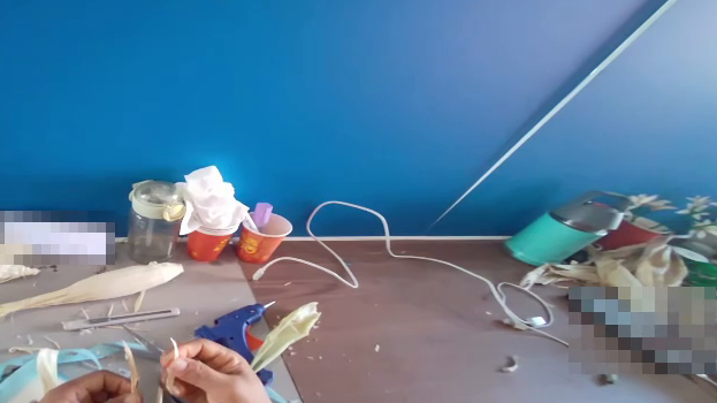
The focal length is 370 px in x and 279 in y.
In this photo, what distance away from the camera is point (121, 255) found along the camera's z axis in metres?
0.459

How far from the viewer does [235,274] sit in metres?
0.512

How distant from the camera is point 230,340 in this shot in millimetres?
383

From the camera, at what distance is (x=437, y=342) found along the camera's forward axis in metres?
0.554

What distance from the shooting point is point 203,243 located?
0.486m

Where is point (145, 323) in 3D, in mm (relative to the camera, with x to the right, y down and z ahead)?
(-234, 192, 368)

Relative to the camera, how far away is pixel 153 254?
1.498 ft

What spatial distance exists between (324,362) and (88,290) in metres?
0.308

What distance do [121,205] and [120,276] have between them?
0.488 feet

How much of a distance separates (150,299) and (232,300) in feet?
0.365

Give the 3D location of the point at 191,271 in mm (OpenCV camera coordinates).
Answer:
(-224, 132, 484)

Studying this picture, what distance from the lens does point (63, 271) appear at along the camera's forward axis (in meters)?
0.381

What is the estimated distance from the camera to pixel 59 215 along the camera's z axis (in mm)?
407

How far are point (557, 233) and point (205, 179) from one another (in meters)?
0.649

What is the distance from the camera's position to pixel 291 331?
1.424 ft

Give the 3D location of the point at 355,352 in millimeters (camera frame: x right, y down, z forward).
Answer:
(1, 248, 474)

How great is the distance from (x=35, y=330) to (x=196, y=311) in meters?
0.194

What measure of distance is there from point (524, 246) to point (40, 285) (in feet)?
2.755
